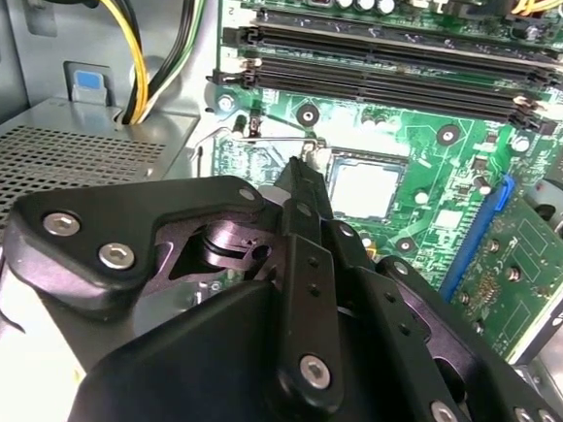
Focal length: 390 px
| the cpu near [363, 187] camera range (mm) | 219 |
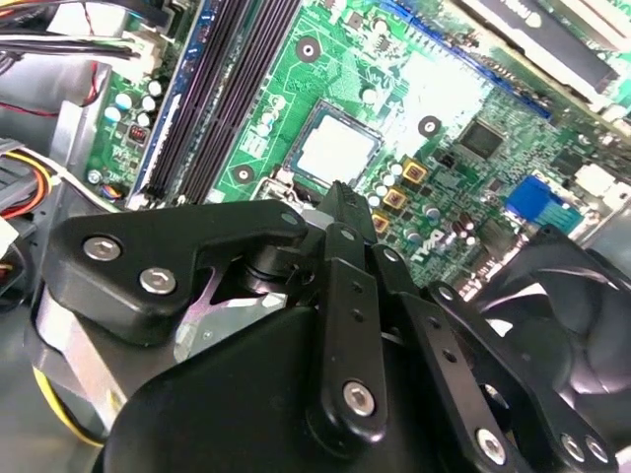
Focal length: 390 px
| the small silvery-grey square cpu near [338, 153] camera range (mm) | 212 |
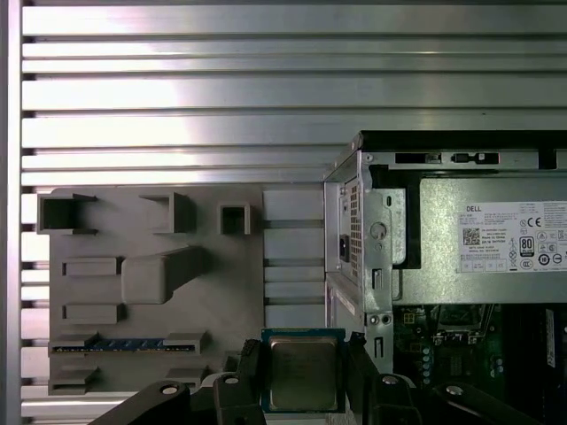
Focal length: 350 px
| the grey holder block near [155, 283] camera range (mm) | 220 |
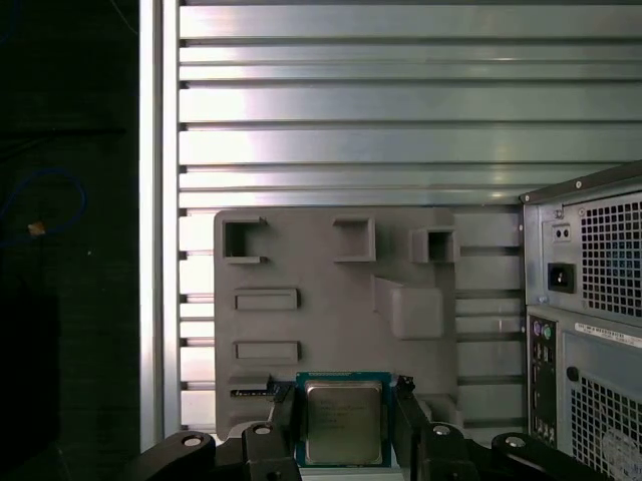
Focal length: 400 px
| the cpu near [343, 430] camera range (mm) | 151 |
